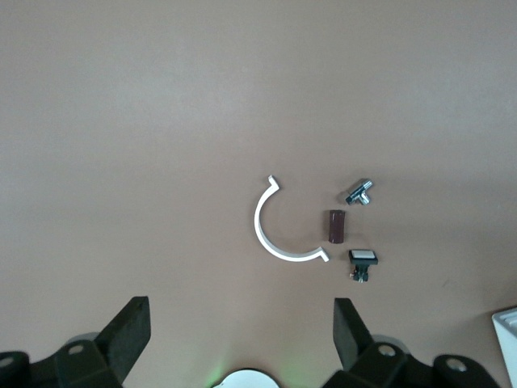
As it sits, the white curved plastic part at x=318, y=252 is 2.0cm tall.
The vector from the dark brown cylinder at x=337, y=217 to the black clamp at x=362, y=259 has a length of 9.4cm.
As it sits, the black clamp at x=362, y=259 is 3.0cm tall.
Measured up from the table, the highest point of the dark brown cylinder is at 2.3cm.
